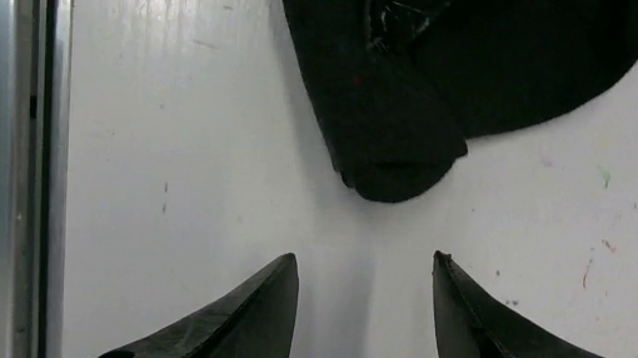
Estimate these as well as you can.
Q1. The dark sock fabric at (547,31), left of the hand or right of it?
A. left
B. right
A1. B

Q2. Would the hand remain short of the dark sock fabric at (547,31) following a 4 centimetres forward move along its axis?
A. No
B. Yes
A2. B

